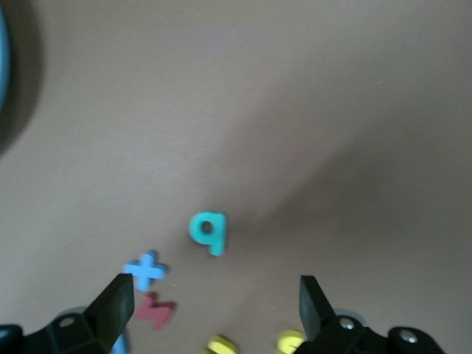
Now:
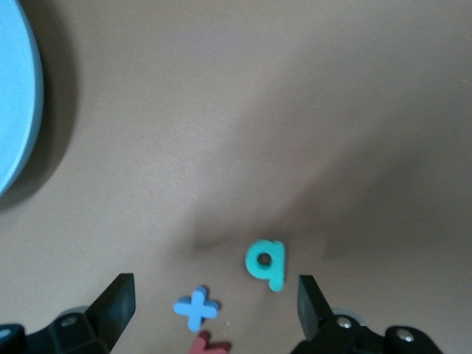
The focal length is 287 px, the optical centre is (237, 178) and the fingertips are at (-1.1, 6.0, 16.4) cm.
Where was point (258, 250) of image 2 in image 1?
[202, 219]
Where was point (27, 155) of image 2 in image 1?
out of view
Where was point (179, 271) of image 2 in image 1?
[131, 236]
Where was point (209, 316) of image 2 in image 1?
[157, 278]
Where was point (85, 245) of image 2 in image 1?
[43, 210]
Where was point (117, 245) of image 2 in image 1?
[74, 211]
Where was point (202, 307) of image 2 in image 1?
[151, 269]
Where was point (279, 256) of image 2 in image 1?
[220, 224]
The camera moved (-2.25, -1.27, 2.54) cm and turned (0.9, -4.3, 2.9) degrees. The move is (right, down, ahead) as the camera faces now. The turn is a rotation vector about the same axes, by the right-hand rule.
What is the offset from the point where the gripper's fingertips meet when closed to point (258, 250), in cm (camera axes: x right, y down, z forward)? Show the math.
In image 1: (202, 219)
Lens distortion: small
Without the rotation = (202, 219) rotated by (-0.9, 4.3, -2.9) degrees = (226, 225)
Parallax in x = 226 - 258 = -32 px
Pixels from centre = 226 - 237 = -11 px
Depth = (focal length * move right - pixels from centre * move ahead) / parallax = (287 * (-2.25) - (-11) * 2.54) / (-32) = (-645.75 - (-27.94)) / (-32) = -617.81 / (-32) = 19.3 cm
Right of the camera = (x - centre x) * depth / focal length = (258 - 237) * 19.3 / 287 = 1.4 cm
Down from the camera = (y - centre y) * depth / focal length = (250 - 178) * 19.3 / 287 = 4.8 cm
Offset = (right, down, depth) - fingertips = (1.4, 4.8, 19.3) - (-1.1, 6.0, 16.4) = (2.5, -1.2, 2.9) cm
If I closed now, would that point be between the fingertips? no
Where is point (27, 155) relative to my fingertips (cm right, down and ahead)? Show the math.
In image 1: out of view, so can't triangulate
Estimated depth ~ 17.9 cm
Right of the camera ~ -13.3 cm
Down from the camera ~ -1.5 cm
Offset = (right, down, depth) - fingertips = (-13.3, -1.5, 17.9) - (-1.1, 6.0, 16.4) = (-12.2, -7.5, 1.5) cm
If I closed now, would that point be between the fingertips? no
